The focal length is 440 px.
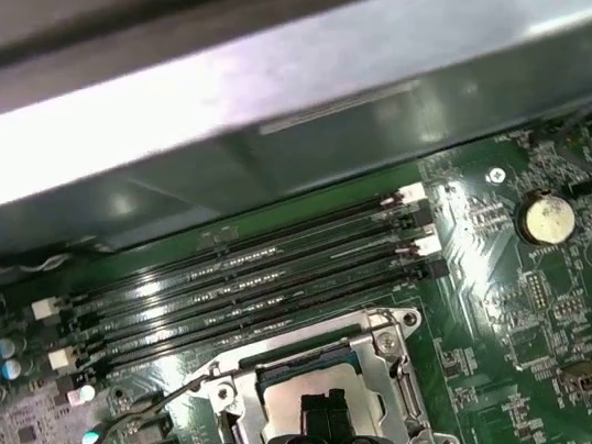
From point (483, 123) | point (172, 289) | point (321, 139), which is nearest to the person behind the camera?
point (321, 139)

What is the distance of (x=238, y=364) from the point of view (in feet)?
0.584

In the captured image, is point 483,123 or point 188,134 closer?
point 188,134

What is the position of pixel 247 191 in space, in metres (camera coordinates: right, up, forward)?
(-0.016, 0.010, 0.141)

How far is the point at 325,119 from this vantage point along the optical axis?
8.4 cm

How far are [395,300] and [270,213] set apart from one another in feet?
0.208

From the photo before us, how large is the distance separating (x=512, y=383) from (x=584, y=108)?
0.116m

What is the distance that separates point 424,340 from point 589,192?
0.302 feet

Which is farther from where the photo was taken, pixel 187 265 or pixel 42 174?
pixel 187 265

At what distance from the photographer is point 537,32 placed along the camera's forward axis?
0.034 m

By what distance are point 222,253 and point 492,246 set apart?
0.368 ft

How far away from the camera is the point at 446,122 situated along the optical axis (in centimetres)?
13.1

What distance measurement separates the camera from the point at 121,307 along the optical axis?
0.179 meters

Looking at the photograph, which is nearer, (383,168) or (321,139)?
(321,139)

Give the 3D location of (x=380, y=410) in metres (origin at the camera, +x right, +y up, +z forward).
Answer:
(0.034, -0.076, 0.172)

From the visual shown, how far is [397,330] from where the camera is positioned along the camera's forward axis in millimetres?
176

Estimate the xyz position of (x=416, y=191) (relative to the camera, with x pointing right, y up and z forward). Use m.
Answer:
(0.045, 0.011, 0.165)

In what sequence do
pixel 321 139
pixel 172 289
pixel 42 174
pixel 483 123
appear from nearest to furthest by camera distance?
pixel 42 174 → pixel 321 139 → pixel 483 123 → pixel 172 289

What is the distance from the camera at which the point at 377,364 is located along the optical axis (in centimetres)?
17.2

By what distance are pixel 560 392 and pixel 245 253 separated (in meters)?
0.145

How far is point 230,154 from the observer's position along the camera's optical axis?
3.45 inches

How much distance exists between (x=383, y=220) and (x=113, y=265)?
0.371 ft

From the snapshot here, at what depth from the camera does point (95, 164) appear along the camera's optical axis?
0.111 ft
